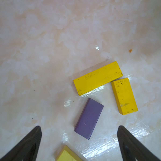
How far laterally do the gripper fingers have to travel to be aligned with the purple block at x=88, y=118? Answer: 0.014 m right
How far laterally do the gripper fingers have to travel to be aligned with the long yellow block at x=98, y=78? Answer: 0.032 m right
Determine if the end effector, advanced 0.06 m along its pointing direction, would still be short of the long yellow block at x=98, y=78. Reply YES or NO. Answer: YES
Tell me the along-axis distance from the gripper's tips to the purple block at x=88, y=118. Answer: 0.049 m
